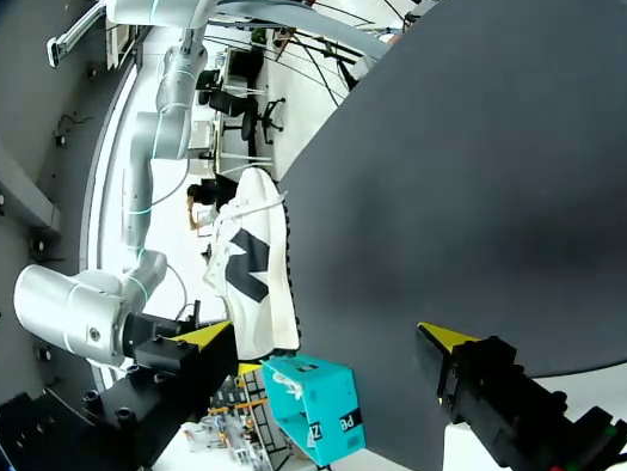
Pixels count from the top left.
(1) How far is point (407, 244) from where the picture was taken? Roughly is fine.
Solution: The distance from the camera to point (407, 244) is 448 millimeters.
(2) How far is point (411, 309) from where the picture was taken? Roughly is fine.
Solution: The distance from the camera to point (411, 309) is 443 millimeters.
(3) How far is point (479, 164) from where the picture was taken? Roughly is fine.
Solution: The distance from the camera to point (479, 164) is 309 millimeters.
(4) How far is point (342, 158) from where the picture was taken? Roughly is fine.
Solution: The distance from the camera to point (342, 158) is 621 millimeters.
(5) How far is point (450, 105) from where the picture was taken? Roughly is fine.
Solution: The distance from the camera to point (450, 105) is 337 millimeters.
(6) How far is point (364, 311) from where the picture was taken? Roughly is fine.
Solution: The distance from the camera to point (364, 311) is 568 millimeters.
